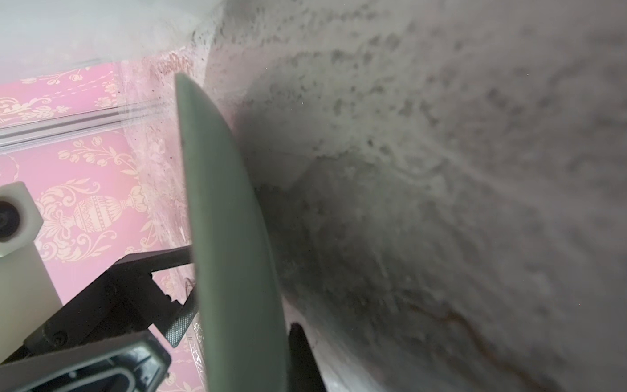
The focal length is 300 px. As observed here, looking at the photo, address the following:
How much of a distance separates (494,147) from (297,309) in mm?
97

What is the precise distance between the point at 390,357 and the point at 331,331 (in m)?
0.026

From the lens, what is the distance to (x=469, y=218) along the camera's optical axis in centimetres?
5.6

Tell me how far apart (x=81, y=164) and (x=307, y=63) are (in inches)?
31.34

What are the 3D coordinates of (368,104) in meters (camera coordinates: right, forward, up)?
(0.011, 0.064, 0.018)

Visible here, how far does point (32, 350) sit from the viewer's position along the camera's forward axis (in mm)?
138

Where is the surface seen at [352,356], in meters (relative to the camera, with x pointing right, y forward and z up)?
(0.011, 0.101, -0.046)

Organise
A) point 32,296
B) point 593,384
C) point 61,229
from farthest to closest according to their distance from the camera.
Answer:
point 61,229 > point 32,296 > point 593,384

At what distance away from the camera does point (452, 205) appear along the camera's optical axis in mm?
57

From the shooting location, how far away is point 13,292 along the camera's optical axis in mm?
139

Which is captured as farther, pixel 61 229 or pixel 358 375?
pixel 61 229

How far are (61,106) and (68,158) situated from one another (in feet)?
0.388

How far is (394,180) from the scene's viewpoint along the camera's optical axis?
6.5 centimetres

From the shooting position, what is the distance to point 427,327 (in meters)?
0.071

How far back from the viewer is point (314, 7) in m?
0.066

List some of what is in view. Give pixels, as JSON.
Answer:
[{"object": "plate", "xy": [224, 211]}]

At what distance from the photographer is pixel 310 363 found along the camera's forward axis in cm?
8.0

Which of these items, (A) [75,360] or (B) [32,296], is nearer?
(A) [75,360]
